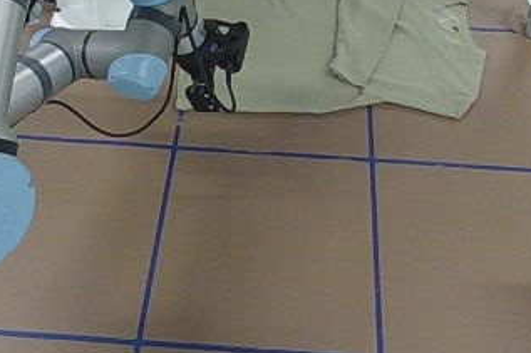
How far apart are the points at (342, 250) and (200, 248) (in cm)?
25.8
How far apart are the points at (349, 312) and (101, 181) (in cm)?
53.1
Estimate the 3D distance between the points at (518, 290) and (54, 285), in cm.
81.1
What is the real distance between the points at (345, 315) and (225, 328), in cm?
20.6
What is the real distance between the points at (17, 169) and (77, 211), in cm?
59.6
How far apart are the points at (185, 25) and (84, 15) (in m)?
0.596
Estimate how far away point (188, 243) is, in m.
1.129
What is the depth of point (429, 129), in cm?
128.7
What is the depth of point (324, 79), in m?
1.368
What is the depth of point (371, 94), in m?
1.320
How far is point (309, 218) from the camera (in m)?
1.159
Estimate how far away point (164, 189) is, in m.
1.196
